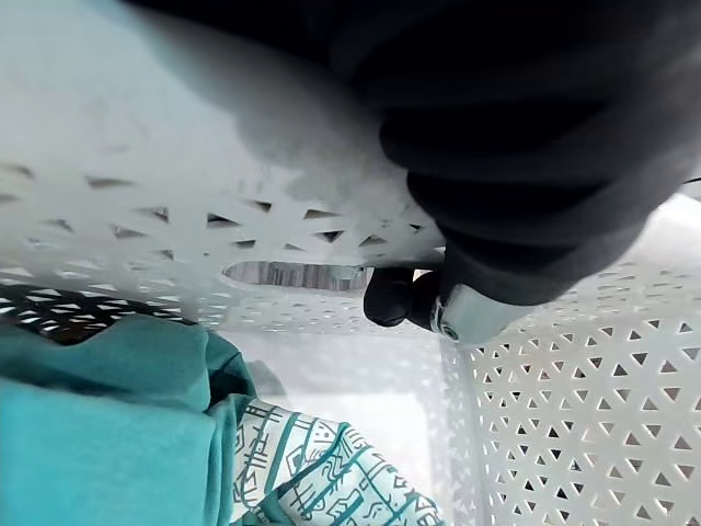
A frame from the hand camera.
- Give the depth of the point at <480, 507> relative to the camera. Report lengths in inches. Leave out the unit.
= 9.8
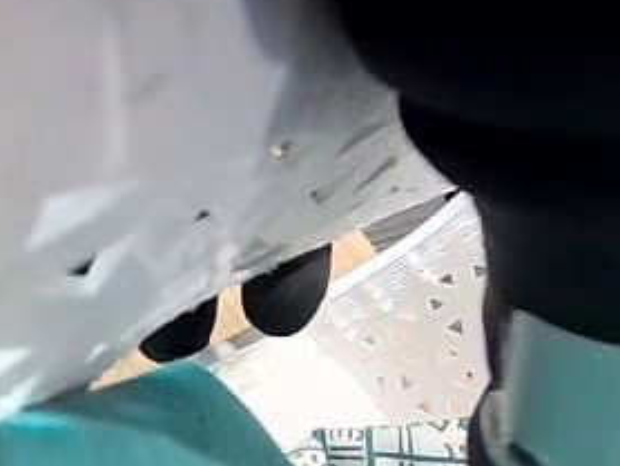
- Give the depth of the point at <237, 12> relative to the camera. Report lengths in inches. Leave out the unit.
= 2.0
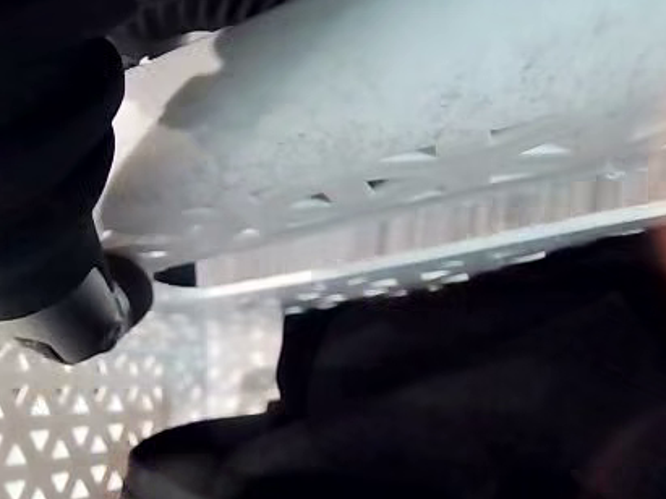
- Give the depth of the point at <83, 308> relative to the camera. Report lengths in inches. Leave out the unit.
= 3.2
